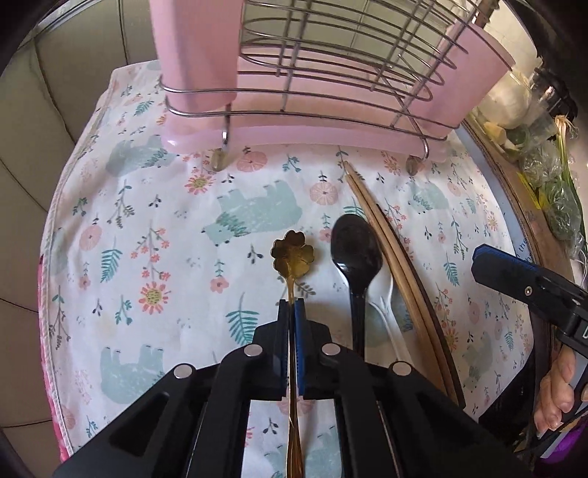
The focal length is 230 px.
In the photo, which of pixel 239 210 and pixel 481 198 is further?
pixel 481 198

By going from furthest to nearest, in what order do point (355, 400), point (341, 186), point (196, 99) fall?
point (341, 186) → point (196, 99) → point (355, 400)

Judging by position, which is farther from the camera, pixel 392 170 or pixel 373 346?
pixel 392 170

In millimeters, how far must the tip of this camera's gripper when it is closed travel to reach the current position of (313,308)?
14

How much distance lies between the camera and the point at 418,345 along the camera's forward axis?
133 millimetres

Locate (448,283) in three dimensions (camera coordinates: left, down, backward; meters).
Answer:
(-0.135, 0.029, -0.160)

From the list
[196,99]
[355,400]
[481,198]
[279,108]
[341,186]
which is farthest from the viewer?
[481,198]

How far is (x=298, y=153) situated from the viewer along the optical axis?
0.562 feet

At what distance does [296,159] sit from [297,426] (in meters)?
0.18

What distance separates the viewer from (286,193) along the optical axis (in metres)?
0.16

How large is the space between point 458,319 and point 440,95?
0.19 m

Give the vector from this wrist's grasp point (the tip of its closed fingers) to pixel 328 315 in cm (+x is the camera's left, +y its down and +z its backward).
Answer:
(-2.3, 0.6, -0.4)

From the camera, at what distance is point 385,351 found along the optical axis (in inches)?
5.07

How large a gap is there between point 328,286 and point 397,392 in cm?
8.9

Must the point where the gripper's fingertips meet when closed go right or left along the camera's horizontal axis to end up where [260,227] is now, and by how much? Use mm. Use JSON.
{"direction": "left", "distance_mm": 20}

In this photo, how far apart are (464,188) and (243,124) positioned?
0.854ft

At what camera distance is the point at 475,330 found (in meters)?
0.15

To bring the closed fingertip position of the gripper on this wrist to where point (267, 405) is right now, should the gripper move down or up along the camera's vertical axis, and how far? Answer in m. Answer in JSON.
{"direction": "down", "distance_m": 0.053}

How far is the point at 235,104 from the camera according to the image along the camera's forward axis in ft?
0.45

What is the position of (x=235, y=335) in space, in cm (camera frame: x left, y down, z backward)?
(3.3, 4.9, -12.1)

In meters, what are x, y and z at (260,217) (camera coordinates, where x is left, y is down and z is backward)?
(0.021, -0.021, -0.147)

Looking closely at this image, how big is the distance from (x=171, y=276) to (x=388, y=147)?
191 mm

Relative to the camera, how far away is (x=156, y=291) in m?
0.12

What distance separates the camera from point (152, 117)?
16.2 cm

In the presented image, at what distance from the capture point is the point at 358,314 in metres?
0.13

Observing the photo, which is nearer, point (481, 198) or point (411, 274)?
point (411, 274)

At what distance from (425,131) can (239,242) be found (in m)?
0.20
